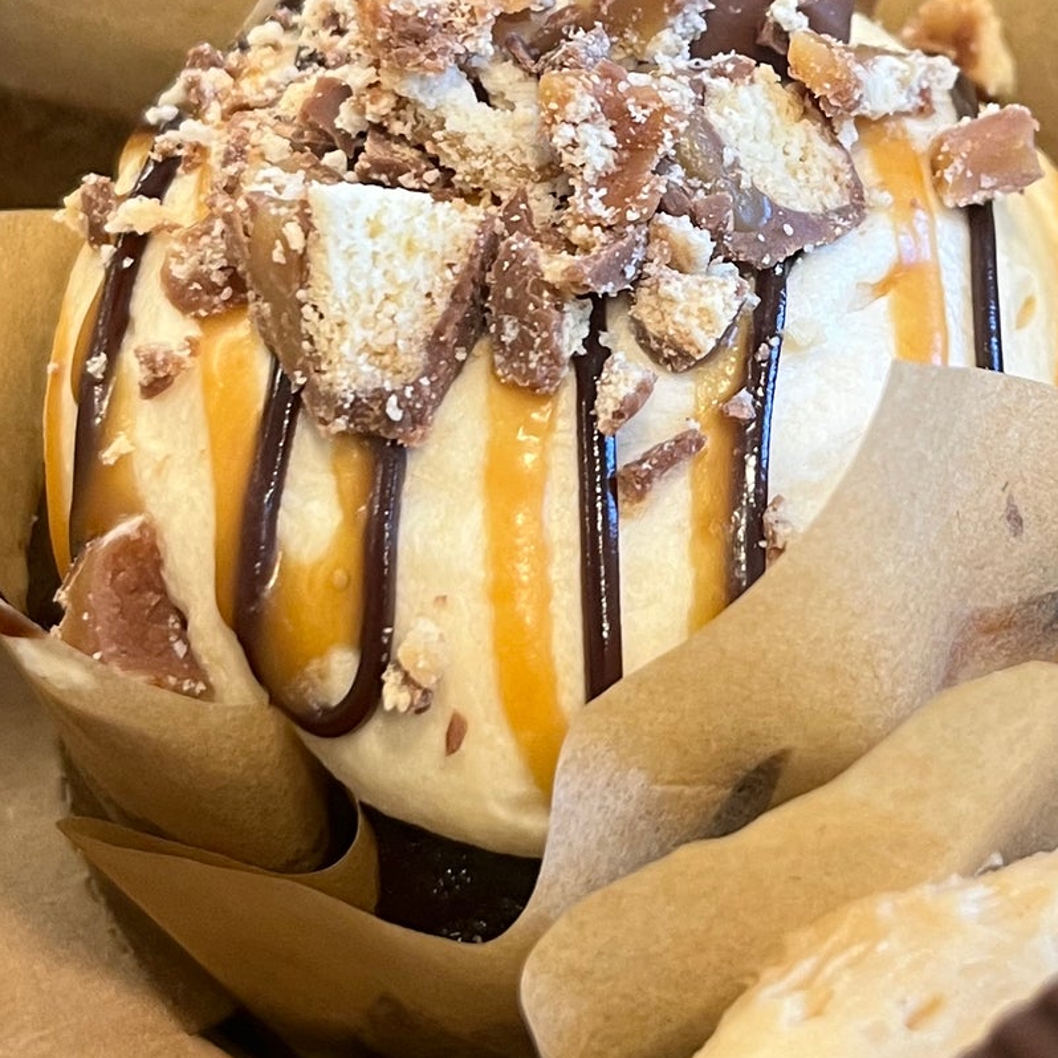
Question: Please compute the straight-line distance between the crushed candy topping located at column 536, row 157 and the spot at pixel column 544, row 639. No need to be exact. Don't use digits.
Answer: Three centimetres

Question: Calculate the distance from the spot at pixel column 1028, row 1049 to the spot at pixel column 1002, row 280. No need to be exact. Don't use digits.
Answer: Eight centimetres

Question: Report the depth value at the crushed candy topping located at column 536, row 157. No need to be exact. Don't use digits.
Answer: Twenty-five centimetres

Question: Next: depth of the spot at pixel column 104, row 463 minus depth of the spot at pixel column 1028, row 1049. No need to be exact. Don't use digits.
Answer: Six centimetres

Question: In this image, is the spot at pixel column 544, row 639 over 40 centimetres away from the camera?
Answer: No

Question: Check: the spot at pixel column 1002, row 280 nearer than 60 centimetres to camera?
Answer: Yes

